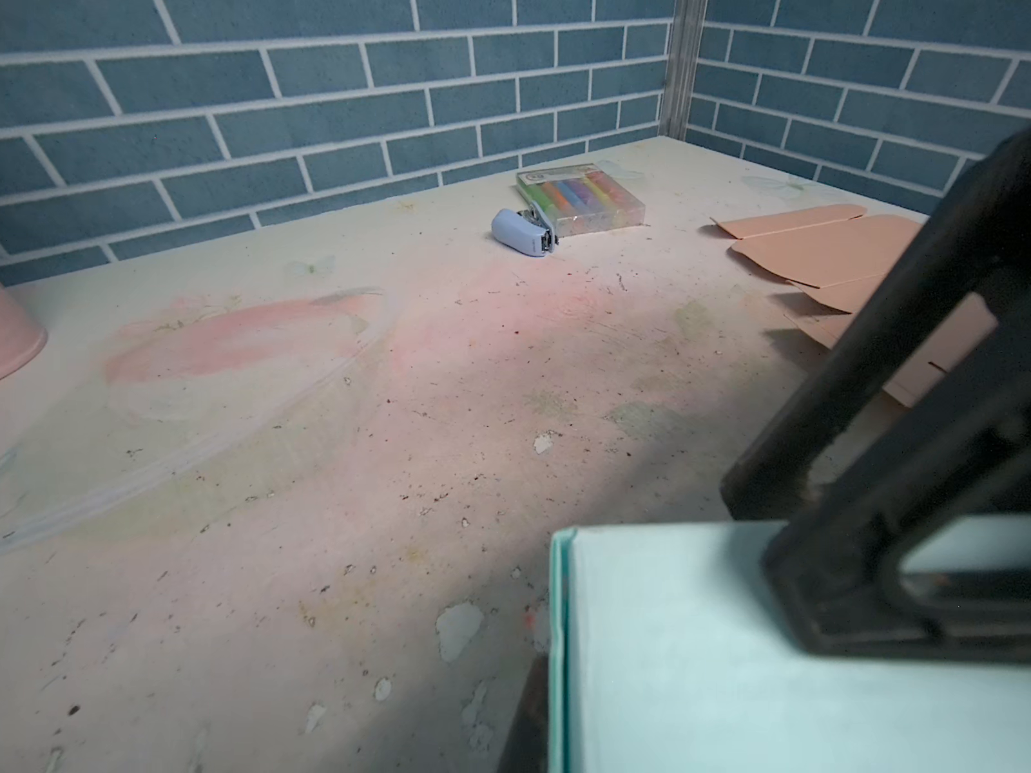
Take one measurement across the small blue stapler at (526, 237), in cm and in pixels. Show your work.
True span ≈ 4.4 cm
Endpoints: (513, 211), (535, 256)
Span in pixels = sqrt((535 - 513)^2 + (256 - 211)^2) = 50 px
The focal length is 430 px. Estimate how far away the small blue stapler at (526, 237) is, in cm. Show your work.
Distance from the camera = focal length * true span / span in pixels = 430 * 4.4 / 50 = 37.8 cm
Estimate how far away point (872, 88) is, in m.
0.543
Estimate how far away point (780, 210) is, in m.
0.497
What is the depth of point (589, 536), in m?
0.072
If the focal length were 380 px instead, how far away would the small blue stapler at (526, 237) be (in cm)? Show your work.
Distance from the camera = focal length * true span / span in pixels = 380 * 4.4 / 50 = 33.4 cm
